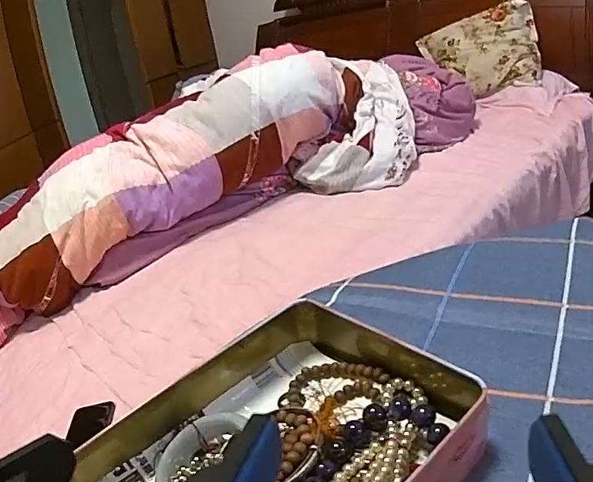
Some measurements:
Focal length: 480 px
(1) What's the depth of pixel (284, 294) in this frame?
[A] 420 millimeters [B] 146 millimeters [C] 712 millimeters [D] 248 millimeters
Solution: [C] 712 millimeters
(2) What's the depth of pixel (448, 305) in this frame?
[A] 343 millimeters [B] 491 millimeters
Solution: [A] 343 millimeters
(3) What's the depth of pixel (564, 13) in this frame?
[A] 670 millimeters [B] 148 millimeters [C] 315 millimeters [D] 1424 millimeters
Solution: [D] 1424 millimeters
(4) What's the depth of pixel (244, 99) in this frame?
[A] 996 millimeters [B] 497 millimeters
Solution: [A] 996 millimeters
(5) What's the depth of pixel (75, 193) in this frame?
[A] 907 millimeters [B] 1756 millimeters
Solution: [A] 907 millimeters
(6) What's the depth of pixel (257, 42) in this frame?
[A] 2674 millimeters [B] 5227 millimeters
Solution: [A] 2674 millimeters
